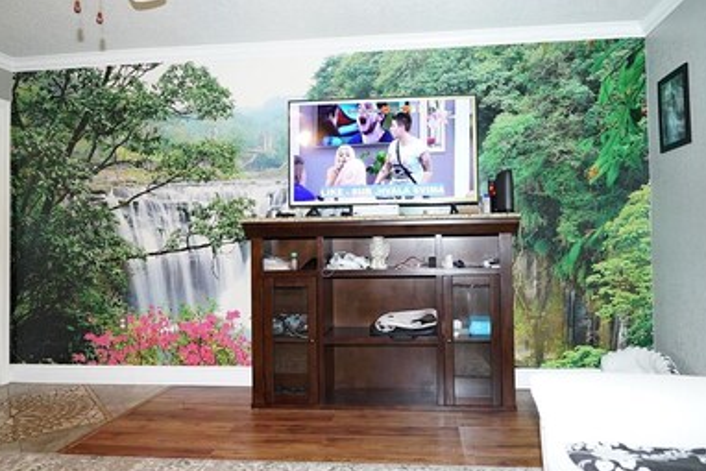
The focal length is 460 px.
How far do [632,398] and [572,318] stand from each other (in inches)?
69.2

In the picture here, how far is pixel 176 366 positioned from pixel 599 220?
9.97 ft

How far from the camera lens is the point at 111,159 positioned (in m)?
3.50

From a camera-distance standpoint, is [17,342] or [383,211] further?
[17,342]

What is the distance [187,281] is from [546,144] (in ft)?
8.65

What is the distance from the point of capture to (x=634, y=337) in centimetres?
285

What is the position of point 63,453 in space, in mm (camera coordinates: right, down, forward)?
(-1356, 1029, 2398)

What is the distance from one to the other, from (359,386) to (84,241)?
88.2 inches

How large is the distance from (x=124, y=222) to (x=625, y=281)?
3466 mm

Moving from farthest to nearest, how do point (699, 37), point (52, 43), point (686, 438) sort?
point (52, 43)
point (699, 37)
point (686, 438)

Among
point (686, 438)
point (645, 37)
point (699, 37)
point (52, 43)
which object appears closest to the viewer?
point (686, 438)

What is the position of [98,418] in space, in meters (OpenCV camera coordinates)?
(-1.43, 1.03, 2.85)

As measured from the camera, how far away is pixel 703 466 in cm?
110

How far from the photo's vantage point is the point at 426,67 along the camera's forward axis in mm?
3036

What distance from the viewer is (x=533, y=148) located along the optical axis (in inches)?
115

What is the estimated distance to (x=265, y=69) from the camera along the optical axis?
3.29 metres

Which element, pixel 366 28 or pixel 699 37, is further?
pixel 366 28

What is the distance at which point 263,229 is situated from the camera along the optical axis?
2871 millimetres

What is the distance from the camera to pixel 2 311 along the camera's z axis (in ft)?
11.8

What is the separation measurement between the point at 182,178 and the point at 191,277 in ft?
2.34

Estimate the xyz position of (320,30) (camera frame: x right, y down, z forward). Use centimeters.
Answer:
(-20, -135, 301)

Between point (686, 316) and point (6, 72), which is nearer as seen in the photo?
point (686, 316)

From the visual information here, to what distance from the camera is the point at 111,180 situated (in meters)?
3.52
